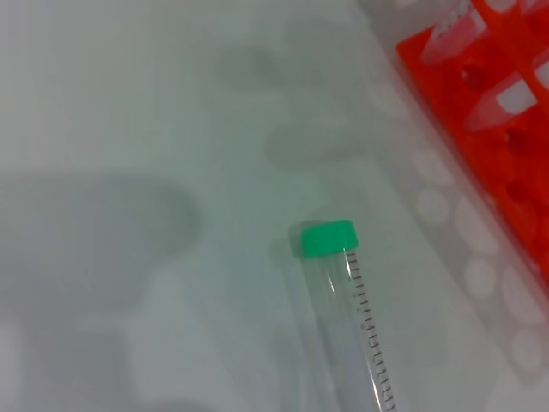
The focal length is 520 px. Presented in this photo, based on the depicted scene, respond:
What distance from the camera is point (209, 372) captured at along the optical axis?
0.170 meters

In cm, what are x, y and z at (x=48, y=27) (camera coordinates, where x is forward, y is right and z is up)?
(18.3, -7.6, 6.3)

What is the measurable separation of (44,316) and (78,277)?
0.048 feet

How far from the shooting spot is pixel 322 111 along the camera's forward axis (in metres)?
0.216

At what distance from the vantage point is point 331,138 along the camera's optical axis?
0.702ft

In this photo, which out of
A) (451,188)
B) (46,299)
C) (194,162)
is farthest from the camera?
(451,188)

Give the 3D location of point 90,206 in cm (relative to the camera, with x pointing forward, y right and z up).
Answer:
(17.1, -5.8, 0.1)

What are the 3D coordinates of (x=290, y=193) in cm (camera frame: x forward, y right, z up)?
(19.9, 0.8, 0.6)

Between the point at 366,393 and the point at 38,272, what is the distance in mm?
118

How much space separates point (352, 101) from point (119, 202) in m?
0.107

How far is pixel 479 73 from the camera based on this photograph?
0.232 m

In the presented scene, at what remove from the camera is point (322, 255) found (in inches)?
7.55

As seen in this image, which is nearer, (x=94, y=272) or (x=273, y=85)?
(x=94, y=272)

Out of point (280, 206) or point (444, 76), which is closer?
point (280, 206)

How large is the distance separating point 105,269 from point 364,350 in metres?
0.095

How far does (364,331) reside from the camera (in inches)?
7.62

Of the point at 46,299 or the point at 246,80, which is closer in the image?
the point at 46,299

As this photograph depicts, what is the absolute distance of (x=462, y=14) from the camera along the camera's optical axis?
0.202 meters

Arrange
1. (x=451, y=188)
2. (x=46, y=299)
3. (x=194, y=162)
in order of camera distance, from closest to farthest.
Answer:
1. (x=46, y=299)
2. (x=194, y=162)
3. (x=451, y=188)

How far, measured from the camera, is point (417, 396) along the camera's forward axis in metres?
0.194

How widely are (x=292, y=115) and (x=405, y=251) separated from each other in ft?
0.233

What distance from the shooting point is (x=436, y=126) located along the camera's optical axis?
0.234 metres

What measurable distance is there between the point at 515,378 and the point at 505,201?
0.073 metres
